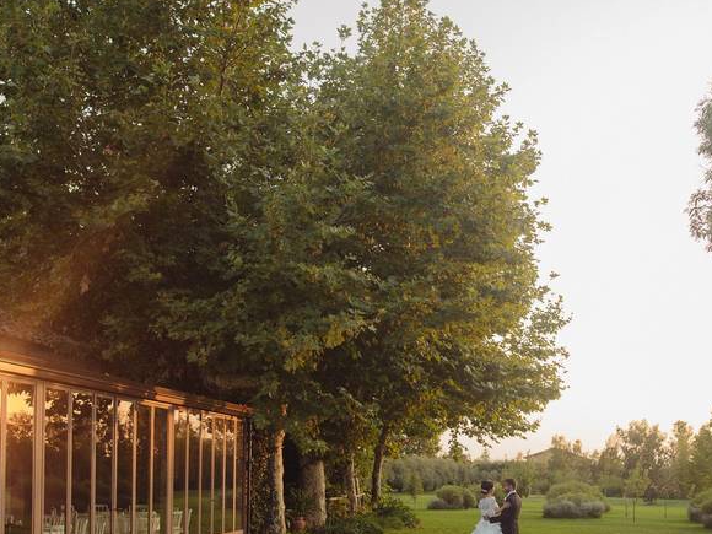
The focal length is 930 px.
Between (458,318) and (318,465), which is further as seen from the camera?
(318,465)

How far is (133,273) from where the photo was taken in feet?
63.7

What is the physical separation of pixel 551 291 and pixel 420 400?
15.1 feet

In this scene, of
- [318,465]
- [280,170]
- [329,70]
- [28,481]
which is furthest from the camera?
[318,465]

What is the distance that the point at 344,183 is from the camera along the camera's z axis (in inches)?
752

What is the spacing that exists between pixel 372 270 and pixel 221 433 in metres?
5.37

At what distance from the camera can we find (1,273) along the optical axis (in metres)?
20.9

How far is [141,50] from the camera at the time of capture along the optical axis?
20.3 meters

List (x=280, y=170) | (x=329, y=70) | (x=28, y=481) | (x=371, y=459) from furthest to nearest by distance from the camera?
(x=371, y=459)
(x=329, y=70)
(x=280, y=170)
(x=28, y=481)

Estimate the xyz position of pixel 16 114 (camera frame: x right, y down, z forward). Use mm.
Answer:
(-6509, -2931, 18401)

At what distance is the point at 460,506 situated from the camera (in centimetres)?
5619

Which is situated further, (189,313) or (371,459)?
(371,459)

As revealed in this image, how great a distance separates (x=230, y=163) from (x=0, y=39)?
199 inches

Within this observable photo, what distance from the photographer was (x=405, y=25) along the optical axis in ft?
77.4

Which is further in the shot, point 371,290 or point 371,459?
point 371,459

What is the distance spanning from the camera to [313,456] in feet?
92.7

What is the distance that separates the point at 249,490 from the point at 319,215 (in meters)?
8.57

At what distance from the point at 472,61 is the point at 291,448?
43.3 feet

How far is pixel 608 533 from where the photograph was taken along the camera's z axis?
33.7 metres

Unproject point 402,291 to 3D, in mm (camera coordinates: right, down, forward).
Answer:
(958, 508, 19187)

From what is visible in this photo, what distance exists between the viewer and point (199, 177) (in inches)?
821

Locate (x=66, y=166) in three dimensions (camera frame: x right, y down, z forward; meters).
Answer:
(-6.00, -2.10, 19.84)

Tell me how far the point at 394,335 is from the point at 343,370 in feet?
10.5
